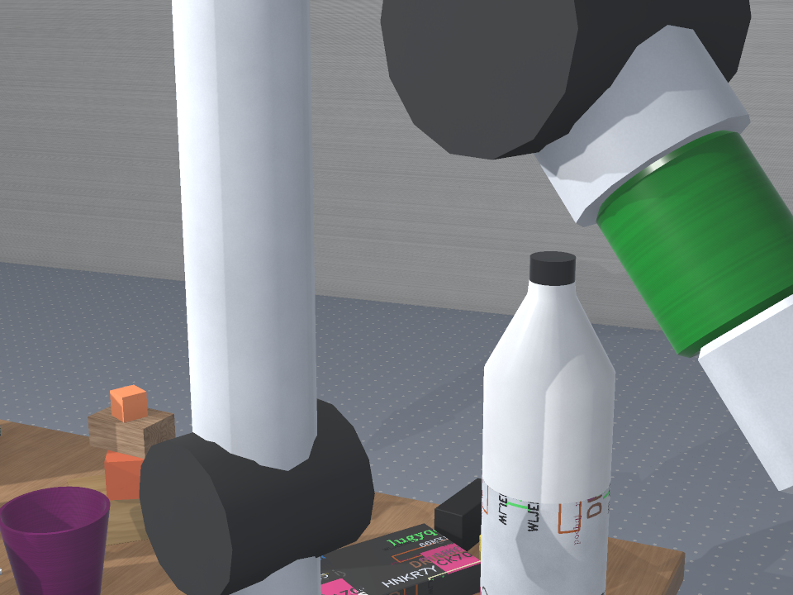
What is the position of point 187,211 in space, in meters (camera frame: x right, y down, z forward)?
(-0.112, -0.047, 0.653)

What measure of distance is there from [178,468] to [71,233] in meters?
4.240

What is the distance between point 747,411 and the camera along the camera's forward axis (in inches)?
15.83

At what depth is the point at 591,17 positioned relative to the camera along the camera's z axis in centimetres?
39.6

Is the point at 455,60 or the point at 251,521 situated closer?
the point at 455,60

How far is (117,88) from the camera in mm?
4501

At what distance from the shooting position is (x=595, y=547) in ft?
2.682

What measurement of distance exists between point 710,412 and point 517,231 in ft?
3.486

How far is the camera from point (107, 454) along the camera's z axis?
1064 millimetres

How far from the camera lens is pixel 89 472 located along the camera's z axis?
1.226 metres

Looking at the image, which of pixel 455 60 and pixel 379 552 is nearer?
pixel 455 60

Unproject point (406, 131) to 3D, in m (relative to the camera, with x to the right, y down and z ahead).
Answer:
(0.035, -0.564, 4.124)

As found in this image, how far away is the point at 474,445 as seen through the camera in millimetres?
3049

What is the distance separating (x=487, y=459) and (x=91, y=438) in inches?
16.66

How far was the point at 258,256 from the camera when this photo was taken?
645 millimetres

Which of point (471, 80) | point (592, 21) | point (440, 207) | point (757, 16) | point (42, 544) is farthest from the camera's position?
point (440, 207)

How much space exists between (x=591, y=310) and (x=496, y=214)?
450 millimetres
